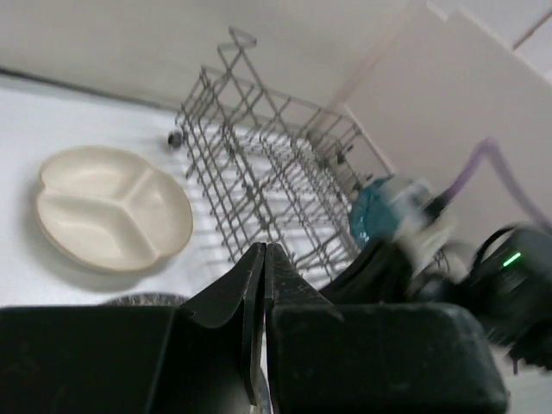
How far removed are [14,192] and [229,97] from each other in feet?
1.69

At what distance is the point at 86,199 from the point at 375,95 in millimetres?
810

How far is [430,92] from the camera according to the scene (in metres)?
0.86

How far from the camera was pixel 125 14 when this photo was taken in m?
0.55

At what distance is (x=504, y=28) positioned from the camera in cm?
123.7

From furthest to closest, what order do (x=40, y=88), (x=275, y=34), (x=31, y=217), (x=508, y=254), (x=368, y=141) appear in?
1. (x=368, y=141)
2. (x=275, y=34)
3. (x=40, y=88)
4. (x=31, y=217)
5. (x=508, y=254)

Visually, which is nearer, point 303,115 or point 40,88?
point 40,88

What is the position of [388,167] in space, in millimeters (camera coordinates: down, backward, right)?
(-124, -950, 310)

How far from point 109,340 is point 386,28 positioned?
1052 mm

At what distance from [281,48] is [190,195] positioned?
41.9 cm

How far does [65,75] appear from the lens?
0.58 meters

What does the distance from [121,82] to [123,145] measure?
0.15m

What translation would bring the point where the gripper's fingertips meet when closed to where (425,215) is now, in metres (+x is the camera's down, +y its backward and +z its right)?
(-0.014, -0.117, 0.122)

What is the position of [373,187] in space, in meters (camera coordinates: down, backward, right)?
(-0.058, -0.812, 0.227)

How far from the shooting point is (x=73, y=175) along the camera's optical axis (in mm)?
487

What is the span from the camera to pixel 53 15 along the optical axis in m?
0.50

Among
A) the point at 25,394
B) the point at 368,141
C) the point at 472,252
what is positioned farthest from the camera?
the point at 368,141

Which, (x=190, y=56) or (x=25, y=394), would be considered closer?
(x=25, y=394)

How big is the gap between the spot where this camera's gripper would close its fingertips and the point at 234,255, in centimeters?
44.0

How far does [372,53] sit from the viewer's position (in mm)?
947

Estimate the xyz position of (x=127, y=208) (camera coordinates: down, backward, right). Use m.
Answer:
(-0.005, -0.496, -0.223)

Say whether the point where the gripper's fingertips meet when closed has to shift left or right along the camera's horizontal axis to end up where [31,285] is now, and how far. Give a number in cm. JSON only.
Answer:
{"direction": "left", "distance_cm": 27.0}

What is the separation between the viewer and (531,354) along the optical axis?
28.8 centimetres

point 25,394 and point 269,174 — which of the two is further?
point 269,174

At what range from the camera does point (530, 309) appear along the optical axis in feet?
0.81

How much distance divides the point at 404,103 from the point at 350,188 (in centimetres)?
27.0

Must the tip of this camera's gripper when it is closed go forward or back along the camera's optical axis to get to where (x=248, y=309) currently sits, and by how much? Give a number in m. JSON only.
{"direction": "back", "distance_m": 0.060}
